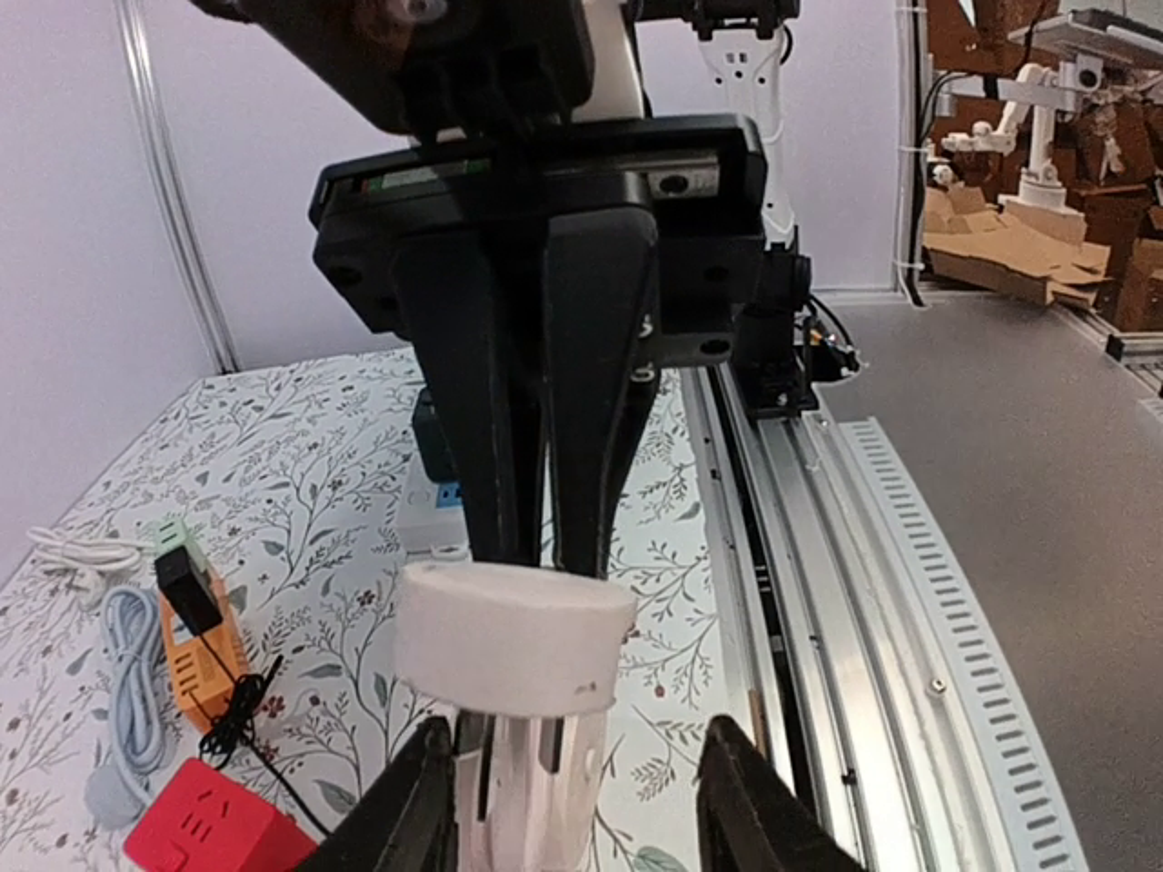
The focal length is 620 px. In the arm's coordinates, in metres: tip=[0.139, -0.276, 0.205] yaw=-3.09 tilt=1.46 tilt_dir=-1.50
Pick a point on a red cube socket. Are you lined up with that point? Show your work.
Red cube socket: at (208, 825)
Spot straight below the gripper: (578, 748)
Offset right in the picture ~ -0.163 m
Offset up in the picture ~ 0.020 m (as if seen from straight overhead; perspective puts the point's pixel below the landing spot)
Picture right, in the arm's axes = (cos(yaw), sin(yaw)) = (cos(-3.09), sin(-3.09)) = (-0.999, -0.052)
Picture up, in the arm's axes = (-sin(yaw), cos(yaw)) = (0.052, -0.999)
Move = offset right * picture right + offset up * picture up = -0.163 * (-0.999, -0.052) + 0.020 * (0.052, -0.999) = (0.164, -0.012) m
Goal = tip + move = (0.139, -0.276) + (0.164, -0.012) = (0.303, -0.288) m
Distance to move = sqrt(0.164**2 + (-0.012)**2) = 0.164 m
Lined up (within 0.02 m)? 0.164 >= 0.02, so no
